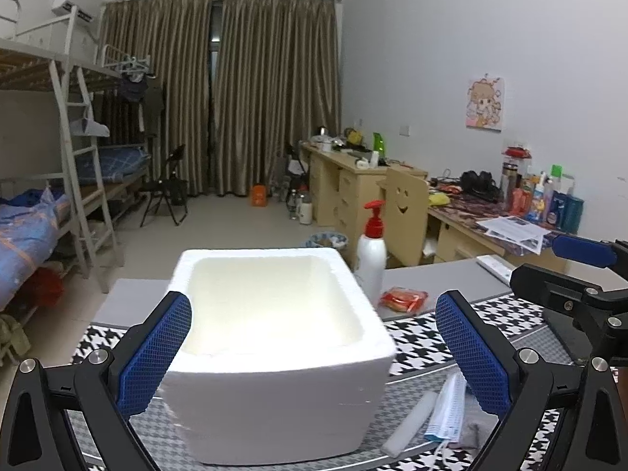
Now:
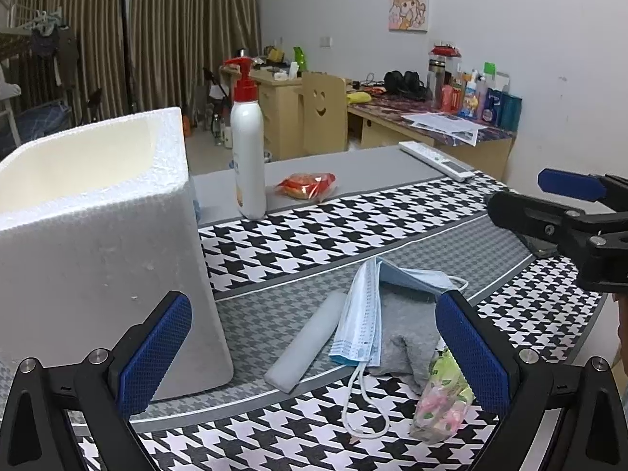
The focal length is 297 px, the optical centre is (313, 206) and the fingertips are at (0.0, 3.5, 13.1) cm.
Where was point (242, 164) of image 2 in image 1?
[366, 284]
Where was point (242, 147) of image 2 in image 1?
[369, 274]
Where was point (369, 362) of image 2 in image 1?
[451, 439]
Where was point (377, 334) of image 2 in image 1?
[459, 422]
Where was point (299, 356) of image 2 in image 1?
[404, 434]
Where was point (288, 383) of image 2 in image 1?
[396, 452]
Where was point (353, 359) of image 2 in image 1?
[441, 437]
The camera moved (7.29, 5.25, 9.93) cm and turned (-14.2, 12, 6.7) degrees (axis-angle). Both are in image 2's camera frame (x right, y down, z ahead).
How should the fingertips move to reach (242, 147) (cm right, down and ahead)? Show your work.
Same point in image 1: (369, 274)
Lens distortion: too large to triangulate
Depth by eye ≈ 31.6 cm
Right of the camera ≈ -7.7 cm
Down from the camera ≈ -6.4 cm
Offset = (right, down, depth) - fingertips = (-7.7, -6.4, 31.6) - (0.0, 3.5, 13.1) = (-7.7, -9.9, 18.5) cm
Between the fingers? no
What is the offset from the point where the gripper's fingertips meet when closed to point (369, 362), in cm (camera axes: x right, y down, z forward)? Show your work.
Same point in image 1: (451, 439)
Lens distortion: too large to triangulate
Depth by eye ≈ 18.3 cm
Right of the camera ≈ 3.9 cm
Down from the camera ≈ 10.8 cm
Offset = (right, down, depth) - fingertips = (3.9, 10.8, 18.3) - (0.0, 3.5, 13.1) = (3.9, 7.3, 5.2) cm
Between the fingers? no
